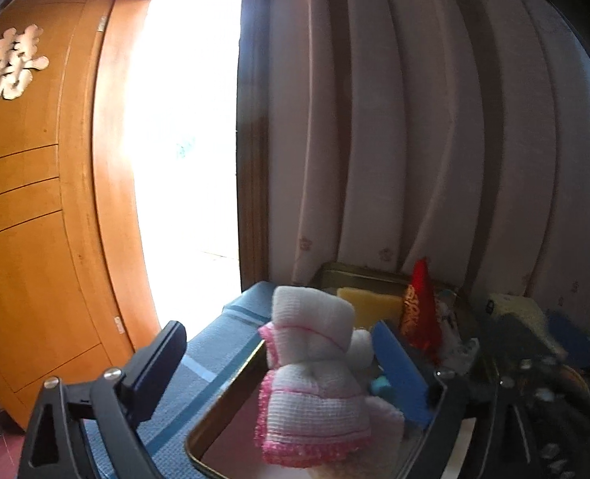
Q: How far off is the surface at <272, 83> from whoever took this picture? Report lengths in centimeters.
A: 32.4 cm
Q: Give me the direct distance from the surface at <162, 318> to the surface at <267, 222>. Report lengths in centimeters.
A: 109.8 cm
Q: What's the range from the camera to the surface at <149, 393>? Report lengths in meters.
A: 0.061 m
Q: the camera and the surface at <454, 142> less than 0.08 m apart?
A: no
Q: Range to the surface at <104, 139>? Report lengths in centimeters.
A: 71.3 cm
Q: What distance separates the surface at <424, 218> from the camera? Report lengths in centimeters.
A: 25.2 cm
